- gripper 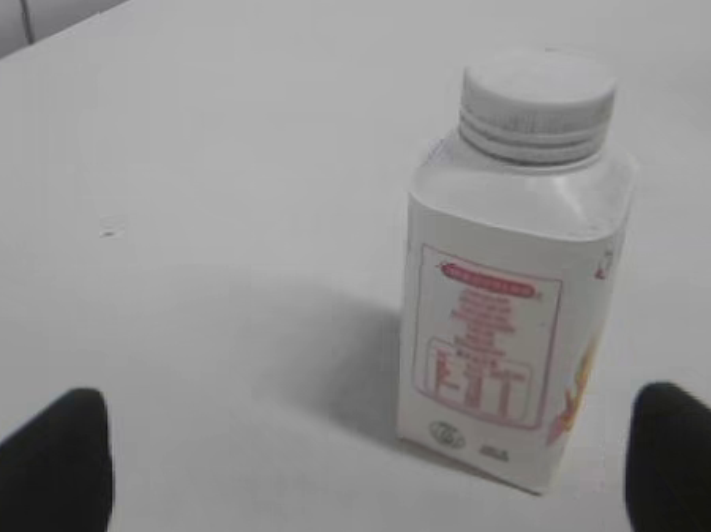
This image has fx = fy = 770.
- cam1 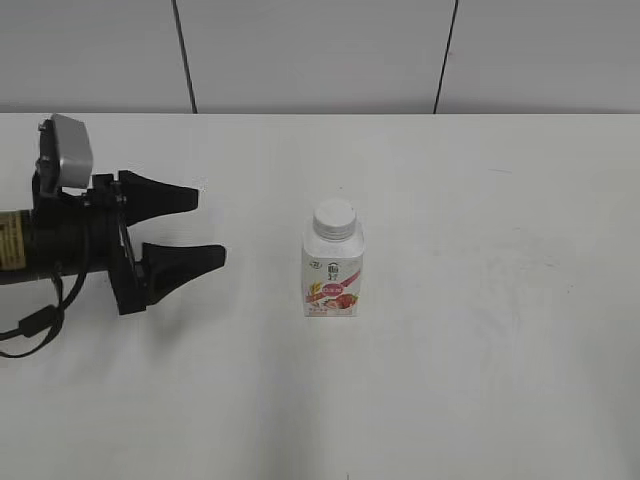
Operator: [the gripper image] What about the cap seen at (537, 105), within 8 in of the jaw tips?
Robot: Yes
